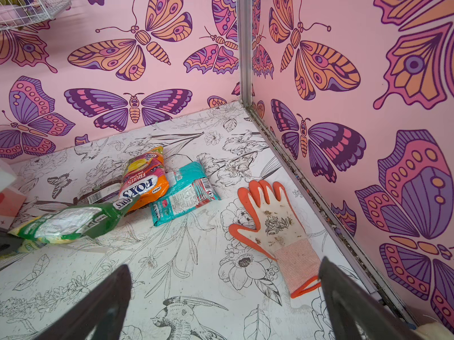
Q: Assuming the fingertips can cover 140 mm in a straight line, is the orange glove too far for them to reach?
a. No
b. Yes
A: b
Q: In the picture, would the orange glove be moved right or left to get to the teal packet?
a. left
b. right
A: a
